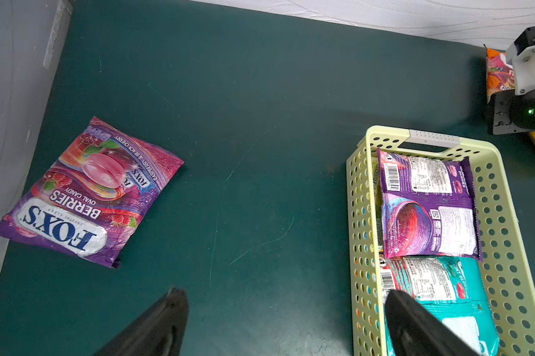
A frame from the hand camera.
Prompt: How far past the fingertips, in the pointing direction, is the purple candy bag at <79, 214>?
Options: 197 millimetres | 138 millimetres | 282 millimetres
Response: 138 millimetres

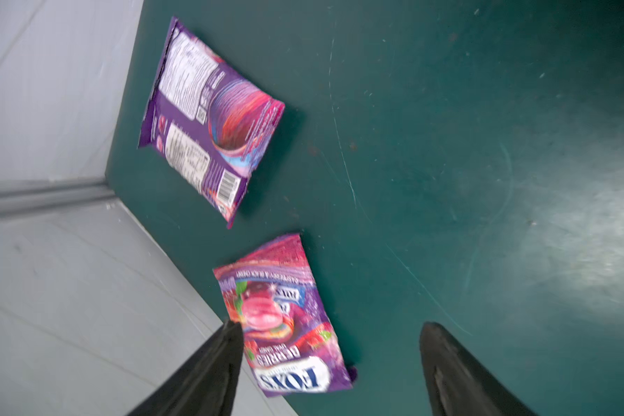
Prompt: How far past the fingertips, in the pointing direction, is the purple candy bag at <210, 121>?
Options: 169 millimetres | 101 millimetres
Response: 169 millimetres

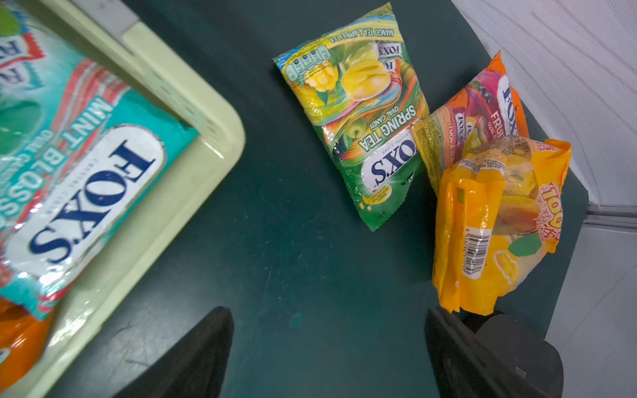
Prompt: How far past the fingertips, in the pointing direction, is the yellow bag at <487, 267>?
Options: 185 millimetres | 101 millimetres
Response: 101 millimetres

